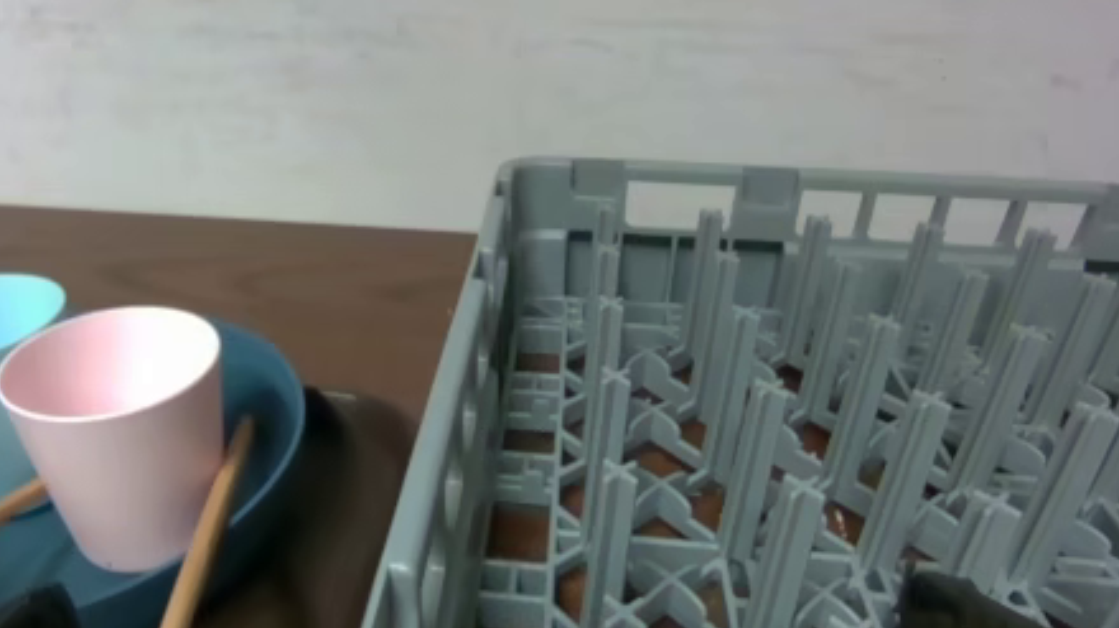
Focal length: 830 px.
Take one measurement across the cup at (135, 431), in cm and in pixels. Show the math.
Real span ≈ 6.7 cm
Opposite edges: (44, 479), (220, 387)
Span in pixels = √((220 − 44)² + (479 − 387)²) = 199 px
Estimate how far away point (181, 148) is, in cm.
62.7
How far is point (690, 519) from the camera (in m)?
0.334
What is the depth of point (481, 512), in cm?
31.4
